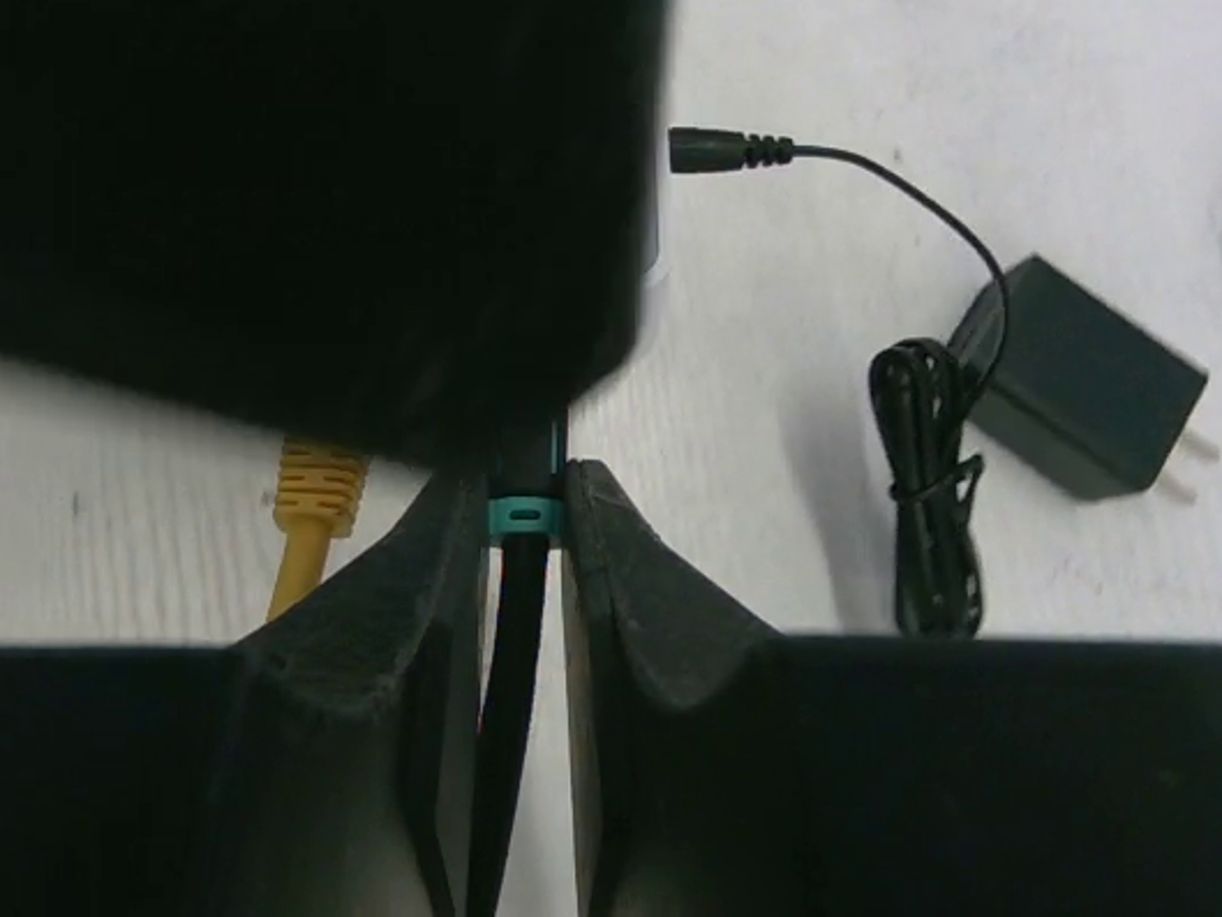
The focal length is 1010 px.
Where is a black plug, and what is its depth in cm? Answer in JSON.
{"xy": [1093, 391], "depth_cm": 22.4}
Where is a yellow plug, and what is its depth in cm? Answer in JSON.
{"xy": [317, 500], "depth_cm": 14.0}
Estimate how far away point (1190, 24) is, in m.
0.278
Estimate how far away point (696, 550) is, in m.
0.230
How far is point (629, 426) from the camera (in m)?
0.235
